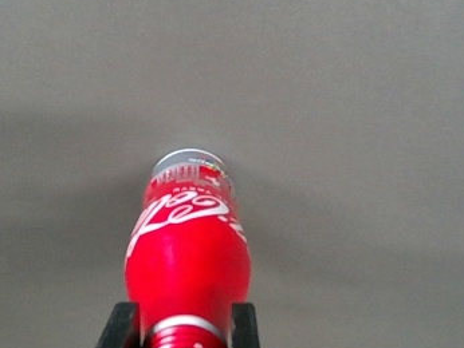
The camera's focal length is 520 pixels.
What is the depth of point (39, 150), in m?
0.300
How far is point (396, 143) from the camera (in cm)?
30.7
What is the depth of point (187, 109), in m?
0.297
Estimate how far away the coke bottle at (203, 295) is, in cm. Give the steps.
Real size ≈ 3.8 cm
Opposite edges: (129, 295), (246, 295)
Apparent size = 246 − 129 = 117 px
Distance = focal length × real size / apparent size = 520 × 3.8 / 117 = 16.9 cm
